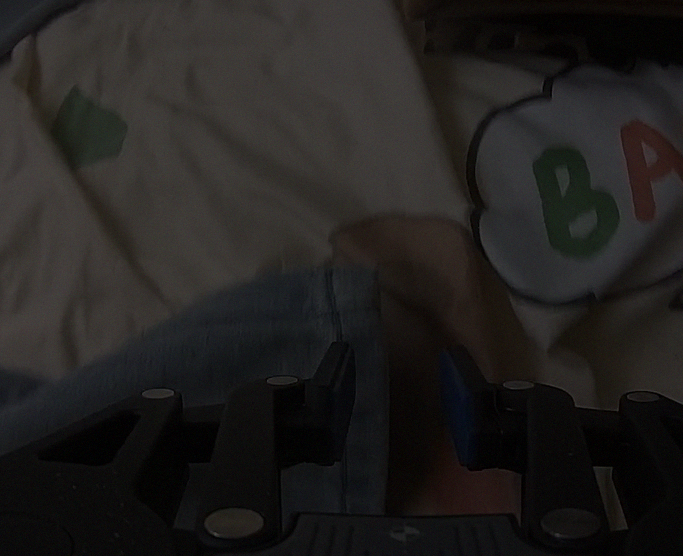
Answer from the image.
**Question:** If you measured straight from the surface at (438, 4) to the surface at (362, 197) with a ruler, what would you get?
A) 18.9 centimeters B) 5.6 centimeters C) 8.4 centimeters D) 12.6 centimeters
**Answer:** C

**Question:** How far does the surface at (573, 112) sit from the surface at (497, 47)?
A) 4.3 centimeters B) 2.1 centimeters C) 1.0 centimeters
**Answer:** A

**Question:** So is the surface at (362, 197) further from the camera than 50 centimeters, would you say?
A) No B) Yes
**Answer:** A

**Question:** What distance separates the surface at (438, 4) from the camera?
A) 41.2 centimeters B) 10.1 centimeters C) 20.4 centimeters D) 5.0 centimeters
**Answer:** C

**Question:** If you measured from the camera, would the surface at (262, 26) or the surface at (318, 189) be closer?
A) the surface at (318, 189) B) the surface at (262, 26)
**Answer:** A

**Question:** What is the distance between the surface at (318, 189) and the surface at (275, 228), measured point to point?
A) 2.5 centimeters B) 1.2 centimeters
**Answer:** A

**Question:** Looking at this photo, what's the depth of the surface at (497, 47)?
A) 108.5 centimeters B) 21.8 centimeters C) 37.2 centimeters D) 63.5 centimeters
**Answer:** B

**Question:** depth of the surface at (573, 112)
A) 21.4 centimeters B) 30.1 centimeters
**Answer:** A

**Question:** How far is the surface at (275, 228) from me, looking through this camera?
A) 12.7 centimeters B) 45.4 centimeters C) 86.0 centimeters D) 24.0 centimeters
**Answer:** D

